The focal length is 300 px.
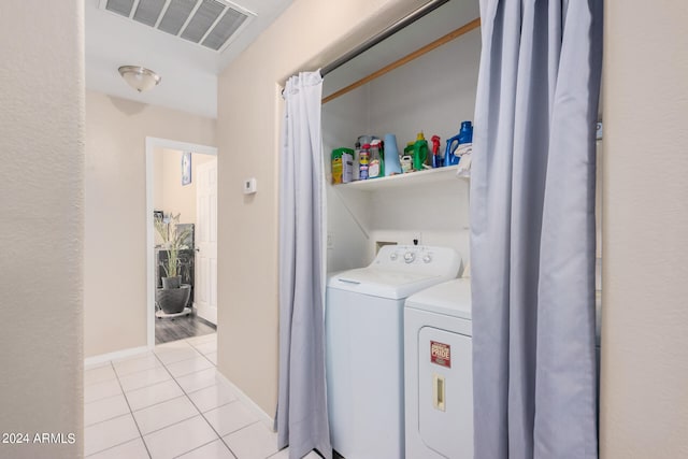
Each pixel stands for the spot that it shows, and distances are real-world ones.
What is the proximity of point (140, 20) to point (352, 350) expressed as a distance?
231 cm

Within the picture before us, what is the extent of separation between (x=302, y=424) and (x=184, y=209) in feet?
13.6

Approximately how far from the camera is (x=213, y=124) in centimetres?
358

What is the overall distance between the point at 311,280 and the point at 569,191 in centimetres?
123

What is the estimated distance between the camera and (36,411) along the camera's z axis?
1.71 ft

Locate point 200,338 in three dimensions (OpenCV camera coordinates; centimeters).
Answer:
(-166, 126, 353)

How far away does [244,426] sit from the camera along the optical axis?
194cm

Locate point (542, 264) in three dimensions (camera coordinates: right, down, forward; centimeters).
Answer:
(53, 9, 81)

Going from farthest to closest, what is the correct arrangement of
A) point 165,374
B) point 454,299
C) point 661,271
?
point 165,374, point 454,299, point 661,271

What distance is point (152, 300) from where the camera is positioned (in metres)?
3.18

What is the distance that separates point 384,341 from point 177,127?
3.21m

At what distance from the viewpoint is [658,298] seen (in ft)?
2.04

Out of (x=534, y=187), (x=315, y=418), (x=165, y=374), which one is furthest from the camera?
(x=165, y=374)

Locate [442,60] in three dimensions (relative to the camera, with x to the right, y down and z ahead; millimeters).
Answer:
(623, -1068, 1928)

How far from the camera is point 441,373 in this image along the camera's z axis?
119cm

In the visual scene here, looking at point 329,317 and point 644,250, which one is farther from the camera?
point 329,317

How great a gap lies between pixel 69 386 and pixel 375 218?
1.96 metres

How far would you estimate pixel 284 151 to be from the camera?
179 cm

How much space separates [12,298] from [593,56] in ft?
4.36

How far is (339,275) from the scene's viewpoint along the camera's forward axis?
1792 millimetres

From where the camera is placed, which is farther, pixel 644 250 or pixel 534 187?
pixel 534 187

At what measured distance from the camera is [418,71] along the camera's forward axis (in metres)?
2.05

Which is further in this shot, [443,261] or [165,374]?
[165,374]
